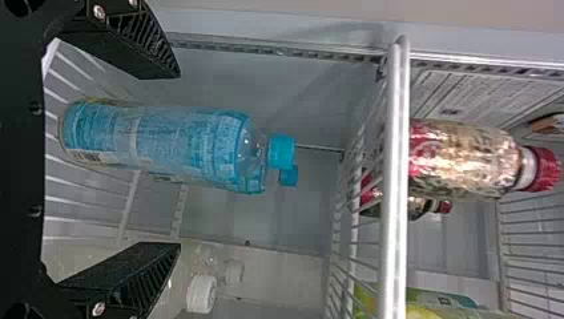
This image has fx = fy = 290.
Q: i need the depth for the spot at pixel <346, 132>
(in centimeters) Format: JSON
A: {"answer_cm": 44.4}
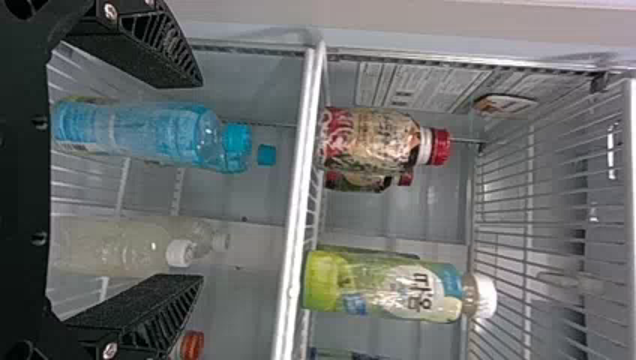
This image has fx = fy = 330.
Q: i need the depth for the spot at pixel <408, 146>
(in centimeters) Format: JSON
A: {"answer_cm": 30.3}
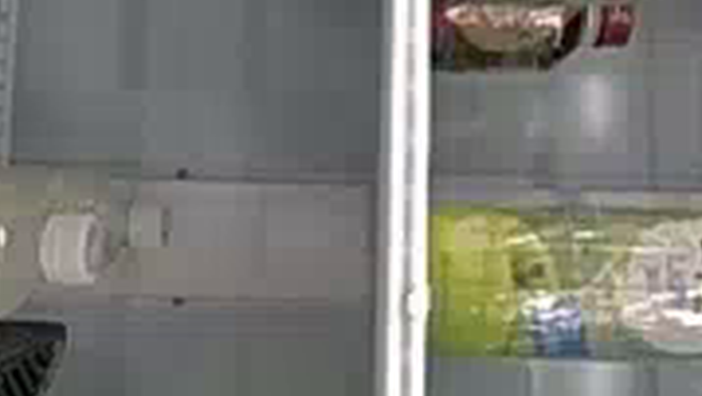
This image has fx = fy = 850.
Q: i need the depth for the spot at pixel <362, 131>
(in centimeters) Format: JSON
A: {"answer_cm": 63.3}
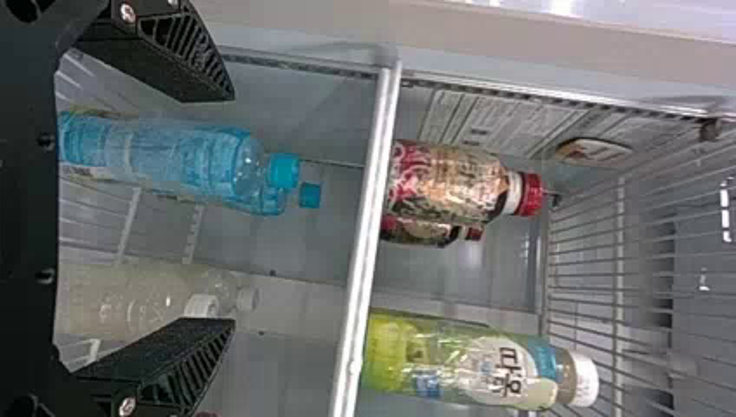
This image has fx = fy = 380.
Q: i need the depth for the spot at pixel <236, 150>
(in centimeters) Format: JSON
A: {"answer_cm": 30.9}
